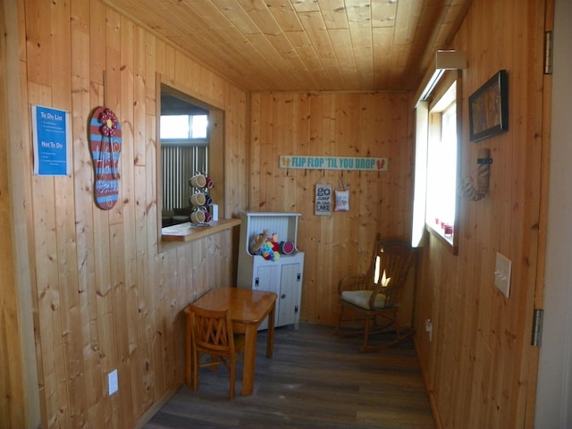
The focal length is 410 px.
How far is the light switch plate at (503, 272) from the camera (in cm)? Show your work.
Opposite edges: (497, 252), (508, 297)
Actual size ≈ 16.3 cm
Apparent size = √((508 - 497)² + (297 - 252)²) = 46 px
Distance = focal length × actual size / apparent size = 410 × 16.3 / 46 = 145.3 cm
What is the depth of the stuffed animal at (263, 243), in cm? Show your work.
Opposite edges: (266, 230), (266, 260)
Actual size ≈ 29.5 cm
Apparent size = 260 - 230 = 30 px
Distance = focal length × actual size / apparent size = 410 × 29.5 / 30 = 403.2 cm
